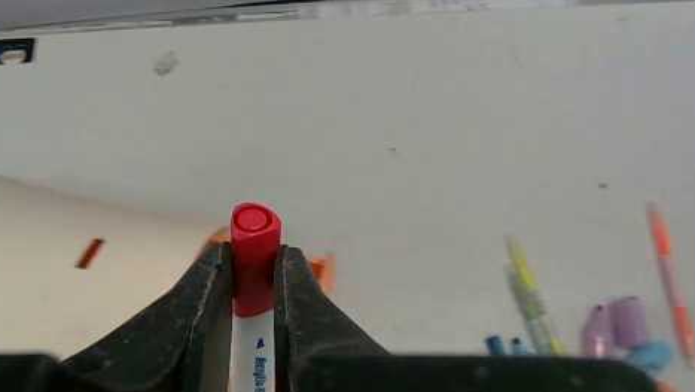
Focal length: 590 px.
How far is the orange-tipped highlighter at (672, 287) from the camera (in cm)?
53.0
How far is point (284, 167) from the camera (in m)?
0.59
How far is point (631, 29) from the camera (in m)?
0.64
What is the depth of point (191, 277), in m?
0.12
